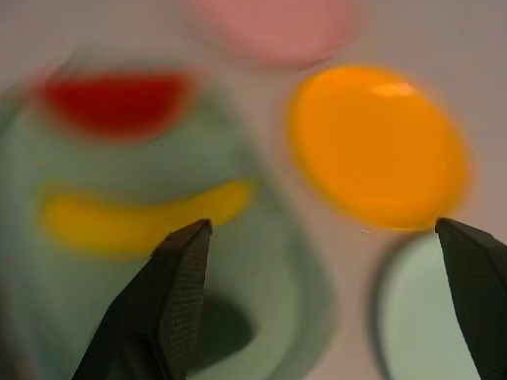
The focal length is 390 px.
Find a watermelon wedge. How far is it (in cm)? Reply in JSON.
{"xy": [114, 108], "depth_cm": 31.0}
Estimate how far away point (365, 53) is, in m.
0.453
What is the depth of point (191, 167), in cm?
33.3
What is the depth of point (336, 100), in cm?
40.1
